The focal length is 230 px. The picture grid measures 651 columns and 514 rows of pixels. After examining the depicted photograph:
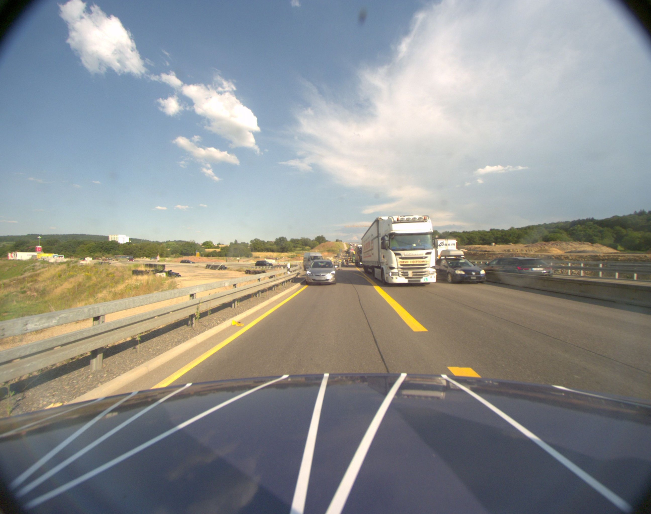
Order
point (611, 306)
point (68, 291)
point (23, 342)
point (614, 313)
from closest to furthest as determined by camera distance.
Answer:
point (23, 342) < point (614, 313) < point (611, 306) < point (68, 291)

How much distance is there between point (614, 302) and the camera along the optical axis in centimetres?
701

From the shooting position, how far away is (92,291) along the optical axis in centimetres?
3676

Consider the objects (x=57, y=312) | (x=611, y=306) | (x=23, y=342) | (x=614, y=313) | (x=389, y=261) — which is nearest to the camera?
(x=23, y=342)

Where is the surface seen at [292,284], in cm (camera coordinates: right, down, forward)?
(-209, 154, 1404)

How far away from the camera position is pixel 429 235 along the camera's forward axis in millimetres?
11624

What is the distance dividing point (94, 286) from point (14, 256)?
7974 cm

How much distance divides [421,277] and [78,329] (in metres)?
11.7

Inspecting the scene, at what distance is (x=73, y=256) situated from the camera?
74.6m

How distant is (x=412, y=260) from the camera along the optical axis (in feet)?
38.0

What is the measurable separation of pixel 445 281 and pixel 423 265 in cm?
334

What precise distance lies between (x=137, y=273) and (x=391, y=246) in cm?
4150

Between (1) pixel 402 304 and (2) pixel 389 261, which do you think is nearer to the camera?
(1) pixel 402 304

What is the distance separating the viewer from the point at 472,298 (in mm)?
8687

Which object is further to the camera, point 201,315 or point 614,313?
point 614,313

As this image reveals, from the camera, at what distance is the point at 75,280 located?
47.2 metres

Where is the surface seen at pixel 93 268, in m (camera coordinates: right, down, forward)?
(-53.06, 1.94, 51.97)

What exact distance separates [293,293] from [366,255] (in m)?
13.1

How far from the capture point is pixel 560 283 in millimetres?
8796

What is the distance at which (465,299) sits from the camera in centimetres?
860

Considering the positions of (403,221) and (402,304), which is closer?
(402,304)

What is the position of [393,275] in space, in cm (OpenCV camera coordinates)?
(344, 85, 1182)

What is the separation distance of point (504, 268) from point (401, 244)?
19.5 ft
